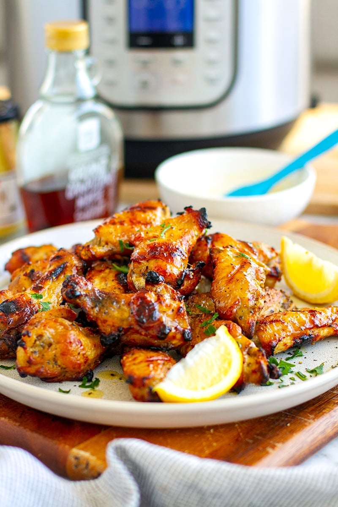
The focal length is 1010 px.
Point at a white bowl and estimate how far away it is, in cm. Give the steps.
Pixel: (230, 175)
Opposite edges: (154, 175), (312, 192)
Size in the image = sqrt((312 - 154)**2 + (192 - 175)**2) = 159 px
Real size ~ 14.8 cm
Depth = focal length * real size / size in the image = 1010 * 14.8 / 159 = 94.0 cm
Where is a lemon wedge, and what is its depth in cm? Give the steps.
Pixel: (203, 371)
Opposite edges: (162, 400), (238, 347)
Size in the image = sqrt((238 - 162)**2 + (400 - 347)**2) = 93 px
Real size ~ 5.8 cm
Depth = focal length * real size / size in the image = 1010 * 5.8 / 93 = 63.0 cm
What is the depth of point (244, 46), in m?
0.969
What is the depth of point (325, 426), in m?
0.639
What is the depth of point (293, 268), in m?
0.755
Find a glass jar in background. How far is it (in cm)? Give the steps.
Pixel: (68, 137)
Opposite edges: (65, 223), (70, 22)
Size in the image = sqrt((70 - 65)**2 + (223 - 22)**2) = 201 px
Real size ~ 18.2 cm
Depth = focal length * real size / size in the image = 1010 * 18.2 / 201 = 91.5 cm
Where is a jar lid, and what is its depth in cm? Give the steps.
Pixel: (66, 35)
Opposite edges: (44, 36), (88, 35)
Size in the image = sqrt((88 - 44)**2 + (36 - 35)**2) = 44 px
Real size ~ 3.8 cm
Depth = focal length * real size / size in the image = 1010 * 3.8 / 44 = 87.2 cm
